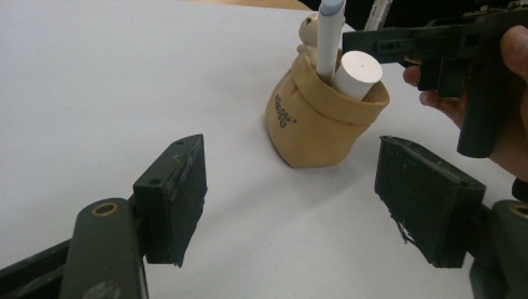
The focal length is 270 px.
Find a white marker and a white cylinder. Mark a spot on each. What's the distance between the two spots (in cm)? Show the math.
White marker: at (325, 57), depth ≈ 16.3 cm
White cylinder: at (360, 71), depth ≈ 16.3 cm
Offset in the image plane ≈ 2.3 cm
Depth offset = 16.3 - 16.3 = 0.0 cm
Distance = sqrt(offset in the image plane^2 + depth offset^2) = sqrt(2.3^2 + 0.0^2) = 2.3 cm
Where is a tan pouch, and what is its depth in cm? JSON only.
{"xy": [318, 120], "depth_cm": 18.9}
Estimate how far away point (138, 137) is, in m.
0.193
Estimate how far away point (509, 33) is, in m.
0.160
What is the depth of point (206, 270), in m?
0.148
